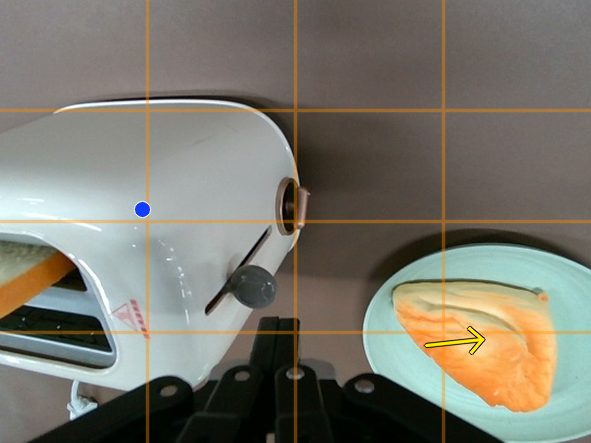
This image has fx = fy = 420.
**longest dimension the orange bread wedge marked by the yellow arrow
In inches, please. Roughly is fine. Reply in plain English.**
Probably 4 in.

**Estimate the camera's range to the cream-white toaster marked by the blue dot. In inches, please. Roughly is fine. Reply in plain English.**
7 in or so.

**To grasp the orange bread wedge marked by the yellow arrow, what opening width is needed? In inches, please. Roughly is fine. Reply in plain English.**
Best guess: 3 in.

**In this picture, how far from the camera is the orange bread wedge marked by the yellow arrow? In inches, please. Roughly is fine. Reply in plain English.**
11 in or so.

